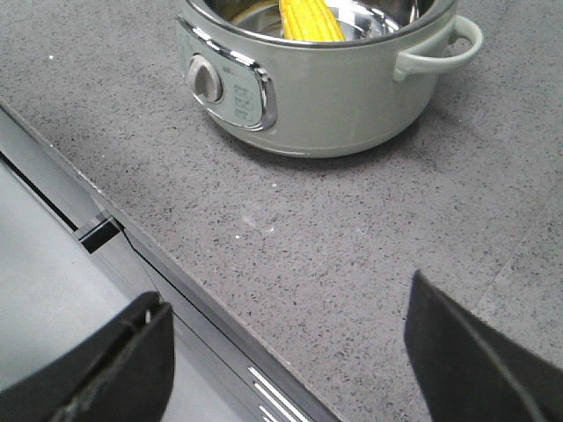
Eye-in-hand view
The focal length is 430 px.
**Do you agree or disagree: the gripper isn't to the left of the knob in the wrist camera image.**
agree

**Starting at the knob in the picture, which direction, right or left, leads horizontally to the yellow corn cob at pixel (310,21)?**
right

